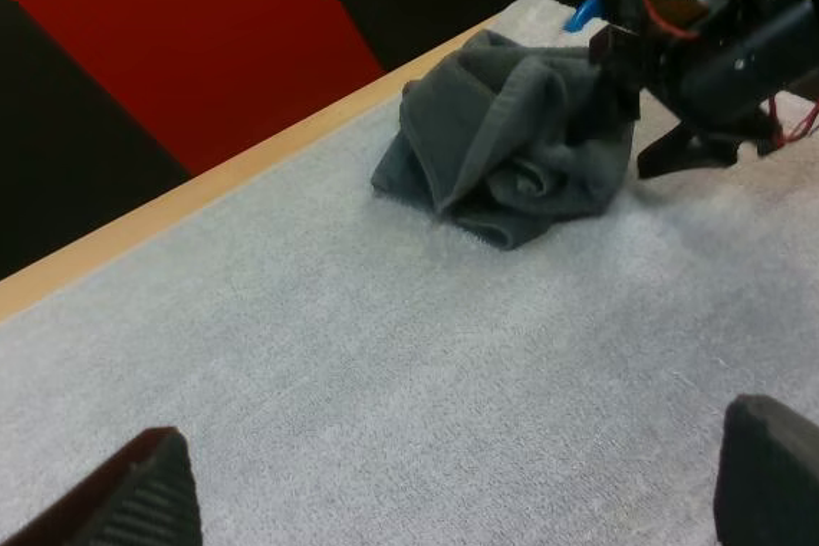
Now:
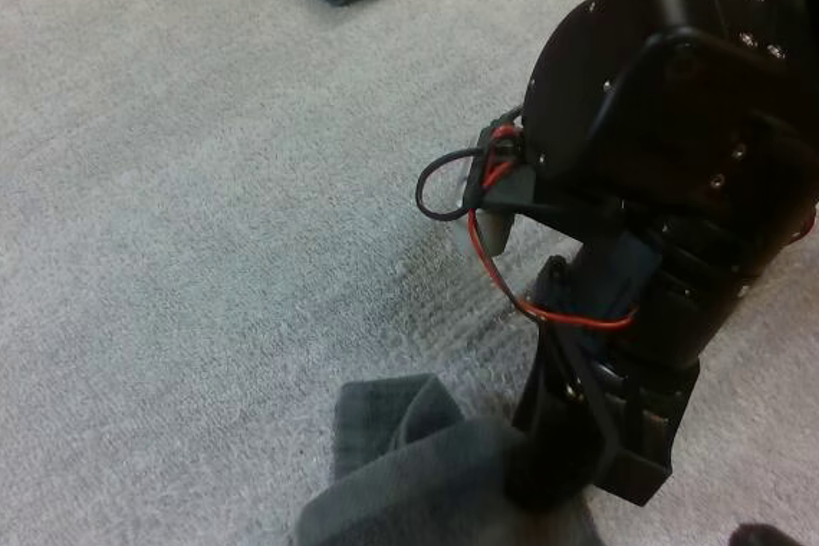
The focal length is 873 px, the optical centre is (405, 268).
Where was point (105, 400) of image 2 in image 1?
out of view
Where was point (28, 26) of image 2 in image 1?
[239, 300]
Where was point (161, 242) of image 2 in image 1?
[364, 494]
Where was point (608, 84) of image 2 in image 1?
moved
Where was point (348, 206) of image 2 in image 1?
[536, 445]
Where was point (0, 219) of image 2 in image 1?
[223, 481]
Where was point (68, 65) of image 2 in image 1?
[274, 332]
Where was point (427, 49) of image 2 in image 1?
[595, 282]
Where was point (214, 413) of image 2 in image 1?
out of view
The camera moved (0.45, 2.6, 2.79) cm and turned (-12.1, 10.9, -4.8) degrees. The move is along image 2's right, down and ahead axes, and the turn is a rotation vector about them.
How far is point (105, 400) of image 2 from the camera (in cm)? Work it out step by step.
Match in image 1: out of view, so can't triangulate
Depth by eye ≈ 36.5 cm
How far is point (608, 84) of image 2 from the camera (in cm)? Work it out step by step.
Match in image 1: it moved, so can't triangulate
Depth by eye ≈ 22.3 cm
